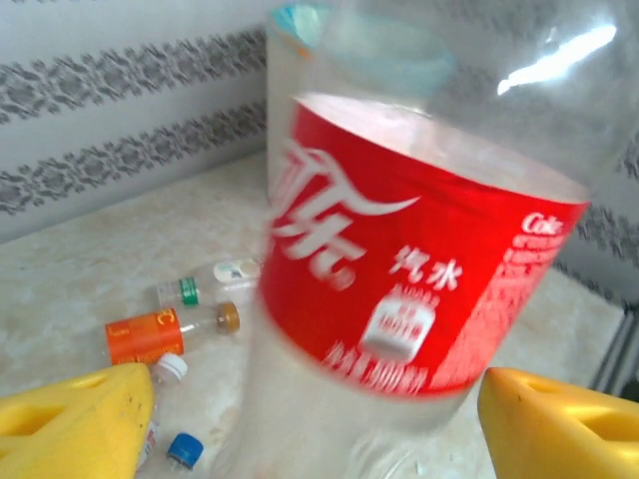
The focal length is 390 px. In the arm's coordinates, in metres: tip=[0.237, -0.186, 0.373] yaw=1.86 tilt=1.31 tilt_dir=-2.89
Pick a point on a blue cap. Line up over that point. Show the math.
Blue cap: pixel (185, 449)
Spot straight below the gripper: below the image
Offset right in the image: about -0.079 m
Offset up in the image: about 0.101 m
Image right, in the arm's axes = (cos(yaw), sin(yaw)) = (cos(1.86), sin(1.86)) = (-0.285, 0.958)
Image up, in the arm's axes = (-sin(yaw), cos(yaw)) = (-0.958, -0.285)
Move = offset right * image right + offset up * image up = -0.079 * (-0.285, 0.958) + 0.101 * (-0.958, -0.285) = (-0.074, -0.104) m
New position = tip + move = (0.237, -0.186) + (-0.074, -0.104) = (0.163, -0.290) m
Distance to move = sqrt((-0.074)^2 + (-0.104)^2) = 0.128 m
Lined up already (within 0.02 m)? 0.128 >= 0.02, so no
